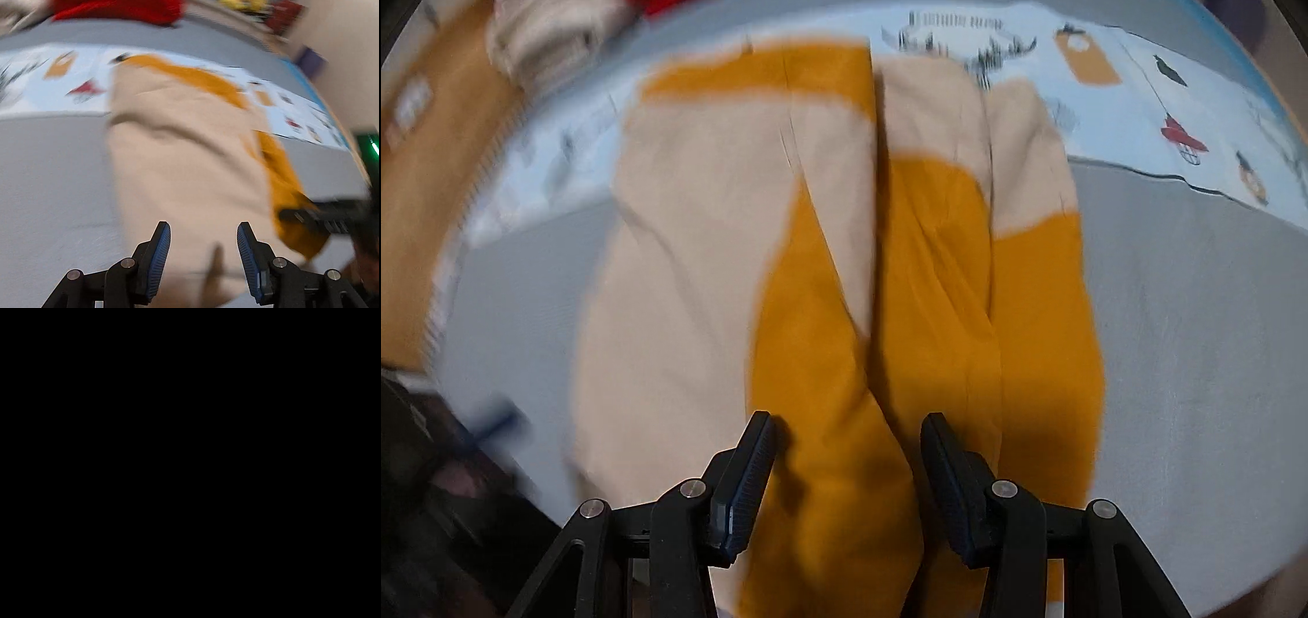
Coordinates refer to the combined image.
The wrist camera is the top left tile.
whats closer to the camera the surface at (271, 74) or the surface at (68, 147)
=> The surface at (68, 147)
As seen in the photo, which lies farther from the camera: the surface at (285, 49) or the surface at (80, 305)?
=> The surface at (285, 49)
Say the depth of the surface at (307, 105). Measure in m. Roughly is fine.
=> 0.75 metres
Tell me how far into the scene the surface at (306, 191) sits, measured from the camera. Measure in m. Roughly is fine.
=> 0.39 metres
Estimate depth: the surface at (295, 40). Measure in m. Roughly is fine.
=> 1.14 metres
